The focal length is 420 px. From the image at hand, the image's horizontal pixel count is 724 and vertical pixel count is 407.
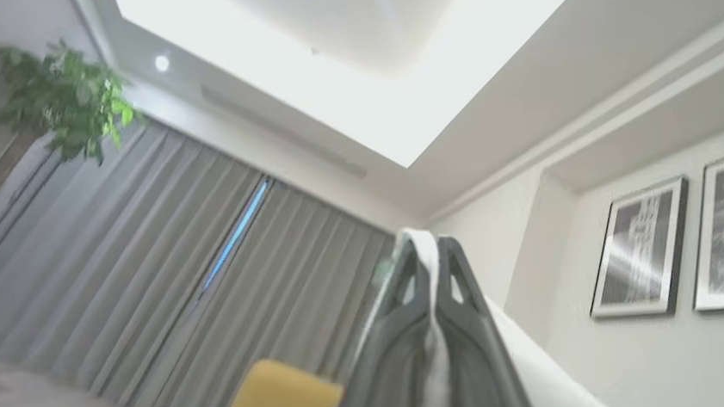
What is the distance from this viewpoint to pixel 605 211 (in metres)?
1.973

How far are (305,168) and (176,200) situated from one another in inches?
41.32

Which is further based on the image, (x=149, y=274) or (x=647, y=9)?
(x=149, y=274)

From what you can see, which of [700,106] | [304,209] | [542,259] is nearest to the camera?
[700,106]

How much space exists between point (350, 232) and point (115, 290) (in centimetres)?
182.5

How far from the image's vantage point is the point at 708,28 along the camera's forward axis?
1475 mm

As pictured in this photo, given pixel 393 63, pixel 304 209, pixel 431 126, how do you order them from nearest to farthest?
pixel 393 63 < pixel 431 126 < pixel 304 209

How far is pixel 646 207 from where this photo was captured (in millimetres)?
1683

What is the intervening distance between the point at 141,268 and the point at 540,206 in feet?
9.577

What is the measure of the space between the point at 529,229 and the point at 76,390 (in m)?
3.154

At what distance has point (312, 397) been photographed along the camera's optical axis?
260.6 cm

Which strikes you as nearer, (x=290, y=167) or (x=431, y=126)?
(x=431, y=126)

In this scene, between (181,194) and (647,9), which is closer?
(647,9)

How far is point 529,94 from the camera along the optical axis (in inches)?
86.23

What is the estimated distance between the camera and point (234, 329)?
3445mm

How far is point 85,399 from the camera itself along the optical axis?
2.901 m

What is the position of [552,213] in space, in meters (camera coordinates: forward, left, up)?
(2.204, -1.048, -0.055)

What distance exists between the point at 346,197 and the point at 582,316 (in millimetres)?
2485

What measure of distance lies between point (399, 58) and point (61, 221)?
273.9 centimetres

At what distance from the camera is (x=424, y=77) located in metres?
2.483

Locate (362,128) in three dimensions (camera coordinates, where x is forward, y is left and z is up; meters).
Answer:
(3.231, -0.013, 0.566)

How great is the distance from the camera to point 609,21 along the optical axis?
5.449ft

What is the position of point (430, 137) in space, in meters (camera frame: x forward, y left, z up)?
(2.894, -0.476, 0.461)
